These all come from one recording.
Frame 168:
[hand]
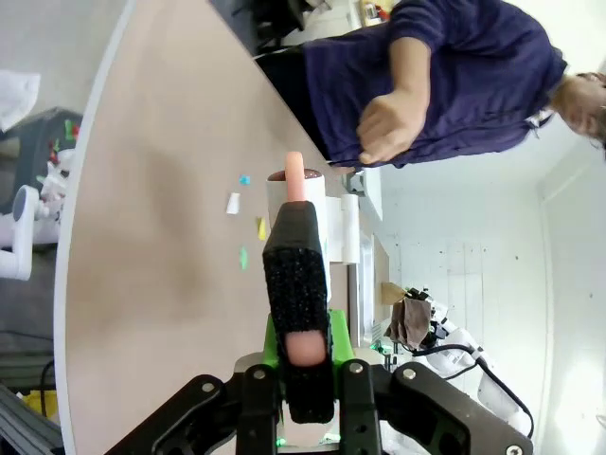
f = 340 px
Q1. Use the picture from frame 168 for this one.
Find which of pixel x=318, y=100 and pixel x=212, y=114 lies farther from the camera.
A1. Pixel x=318, y=100

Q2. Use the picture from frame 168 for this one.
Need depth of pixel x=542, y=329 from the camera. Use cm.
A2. 327.4 centimeters

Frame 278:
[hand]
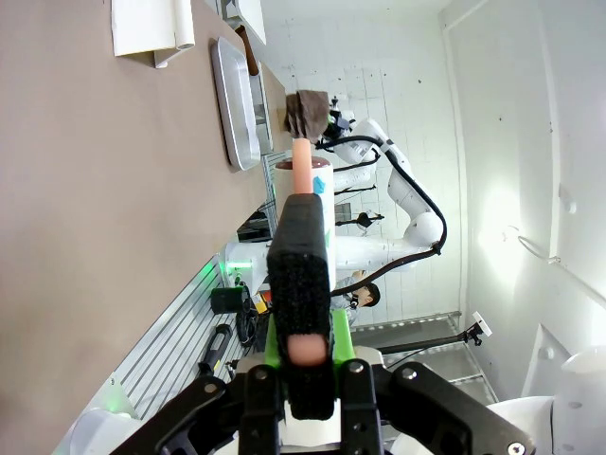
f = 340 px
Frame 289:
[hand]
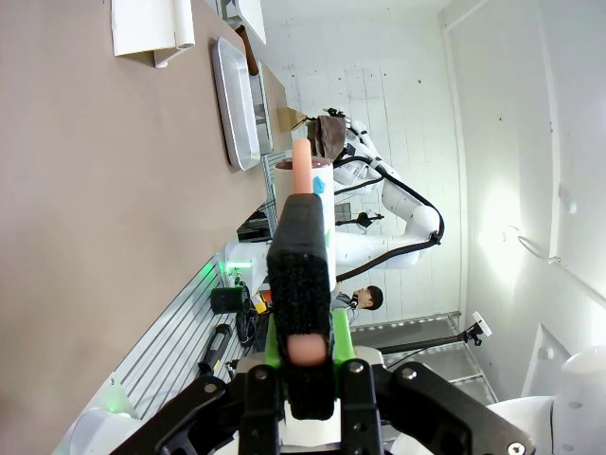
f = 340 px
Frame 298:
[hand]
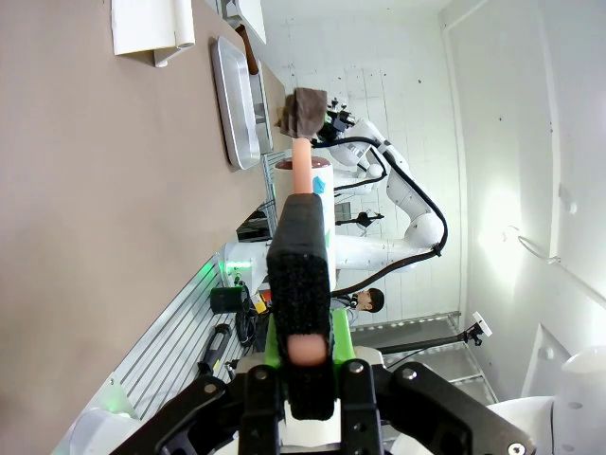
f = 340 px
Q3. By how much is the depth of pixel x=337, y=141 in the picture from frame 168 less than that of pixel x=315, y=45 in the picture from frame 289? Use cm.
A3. 261.2 centimeters

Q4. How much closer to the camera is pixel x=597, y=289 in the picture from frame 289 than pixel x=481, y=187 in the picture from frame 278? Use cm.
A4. 166.5 centimeters

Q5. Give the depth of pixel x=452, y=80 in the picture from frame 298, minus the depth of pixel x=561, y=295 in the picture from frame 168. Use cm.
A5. 45.0 centimeters

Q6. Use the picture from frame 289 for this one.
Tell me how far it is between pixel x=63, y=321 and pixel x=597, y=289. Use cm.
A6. 250.6 centimeters

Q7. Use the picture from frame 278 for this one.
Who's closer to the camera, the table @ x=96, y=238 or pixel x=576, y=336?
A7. The table @ x=96, y=238

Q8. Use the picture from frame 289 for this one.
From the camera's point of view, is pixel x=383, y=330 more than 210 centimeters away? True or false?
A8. True

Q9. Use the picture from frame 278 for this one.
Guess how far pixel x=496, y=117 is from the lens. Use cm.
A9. 268.1 centimeters

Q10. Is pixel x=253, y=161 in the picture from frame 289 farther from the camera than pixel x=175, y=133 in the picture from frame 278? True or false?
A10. True

